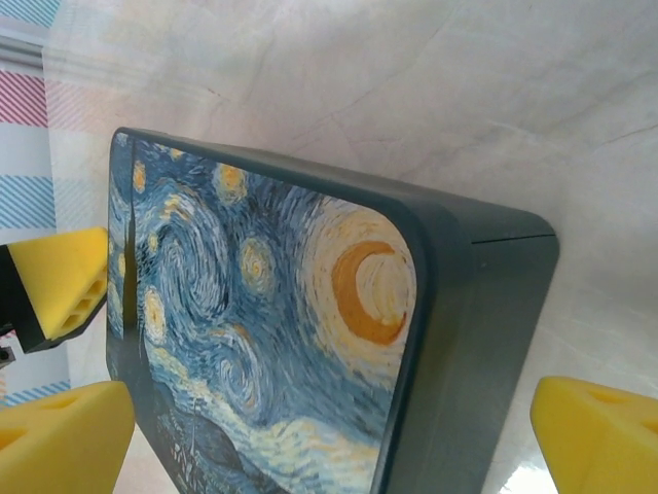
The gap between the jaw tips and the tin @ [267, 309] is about 3 centimeters.
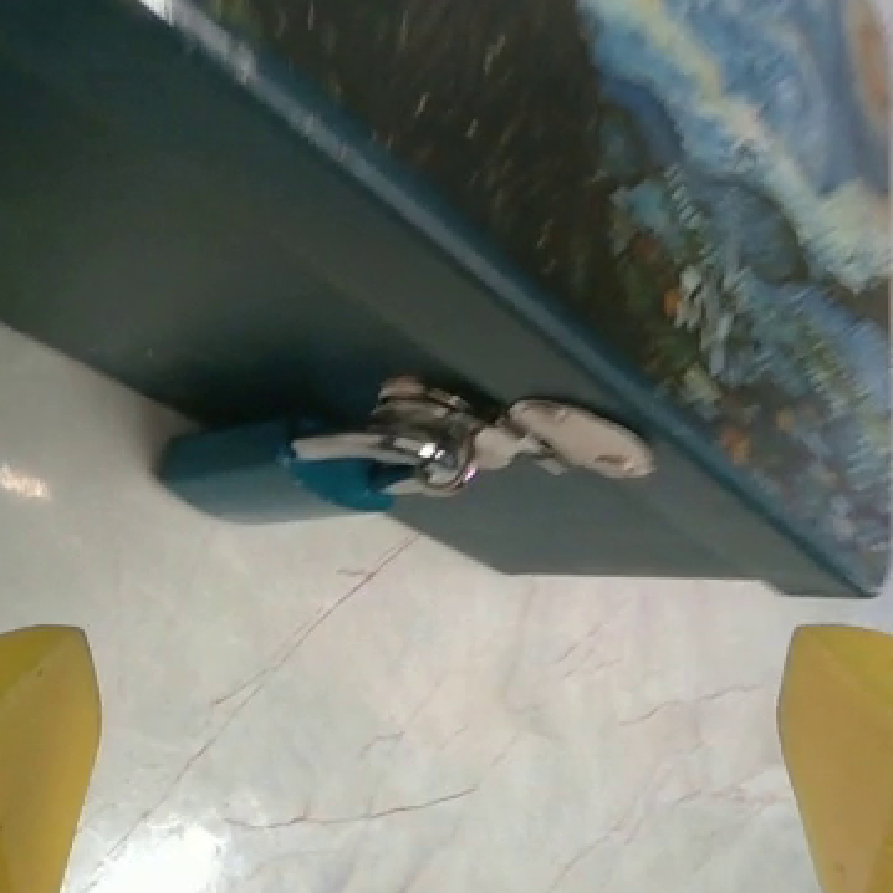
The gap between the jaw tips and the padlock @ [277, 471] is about 5 centimeters.
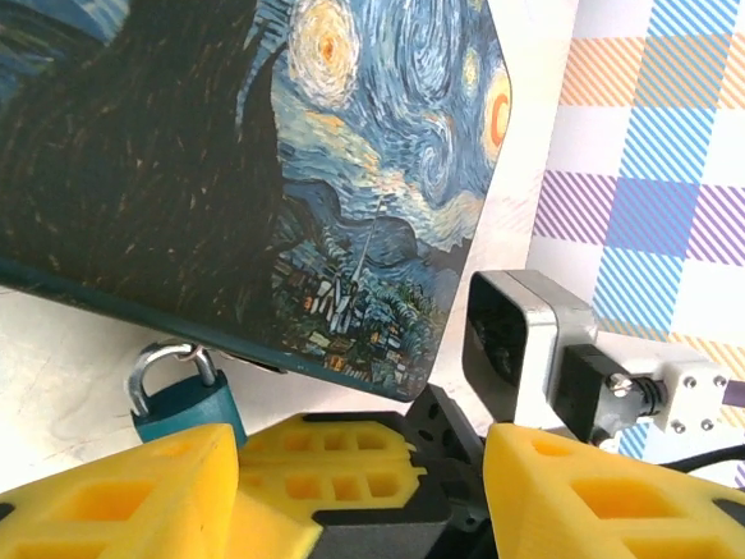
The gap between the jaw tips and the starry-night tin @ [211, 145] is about 6 centimeters.
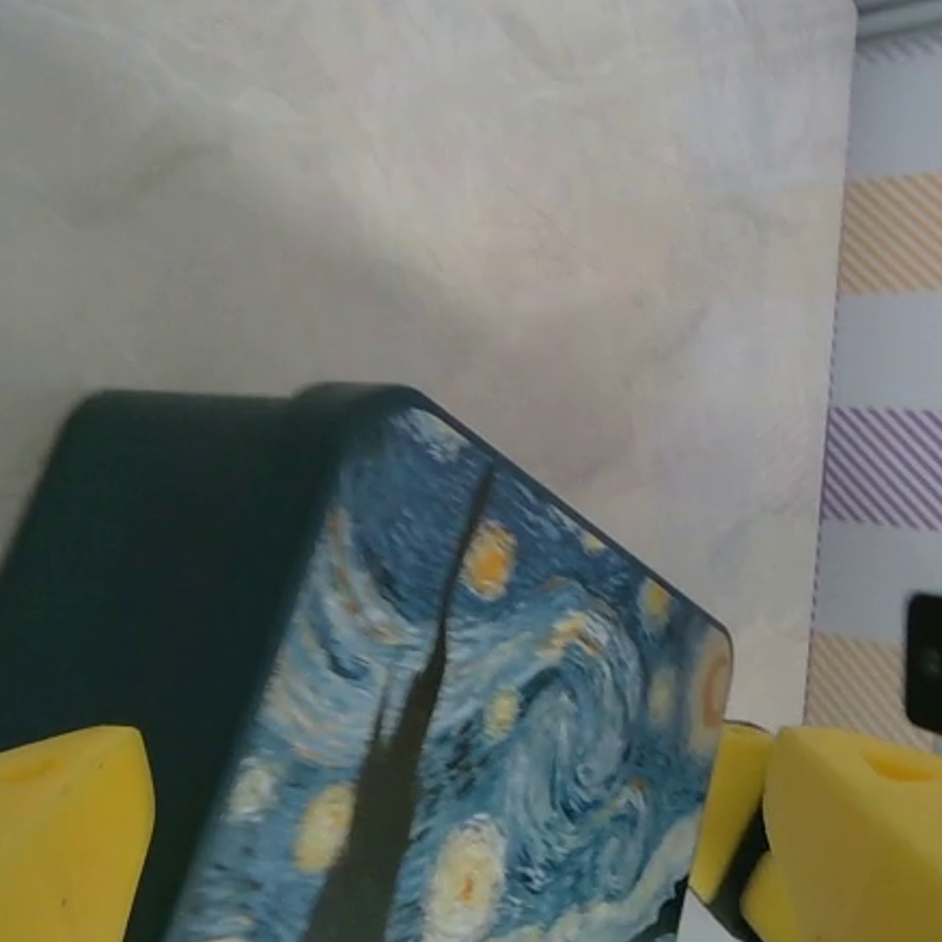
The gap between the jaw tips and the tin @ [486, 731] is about 5 centimeters.
